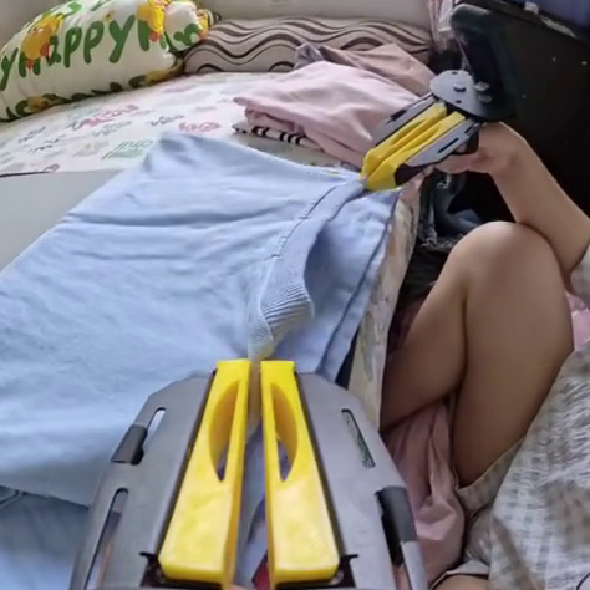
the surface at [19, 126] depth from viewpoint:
117.4cm
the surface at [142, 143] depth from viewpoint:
70.5cm
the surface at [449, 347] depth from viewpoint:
48.3cm
